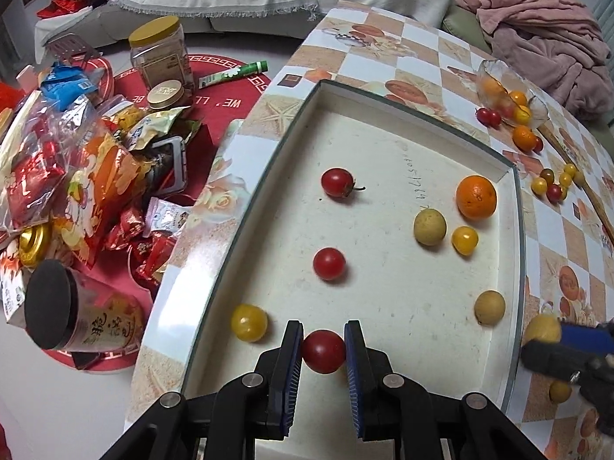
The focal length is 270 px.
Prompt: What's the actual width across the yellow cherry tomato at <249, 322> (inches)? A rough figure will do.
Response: Around 1 in, I'd say.

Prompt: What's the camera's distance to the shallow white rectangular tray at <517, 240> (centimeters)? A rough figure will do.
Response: I'd say 19 cm.

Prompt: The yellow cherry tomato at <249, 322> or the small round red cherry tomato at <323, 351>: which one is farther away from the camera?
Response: The farther one is the yellow cherry tomato.

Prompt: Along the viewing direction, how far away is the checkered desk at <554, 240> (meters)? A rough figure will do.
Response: The camera is 0.24 m from the checkered desk at <554, 240>.

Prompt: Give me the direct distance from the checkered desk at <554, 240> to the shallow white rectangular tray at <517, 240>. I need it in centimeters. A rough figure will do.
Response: ~12 cm

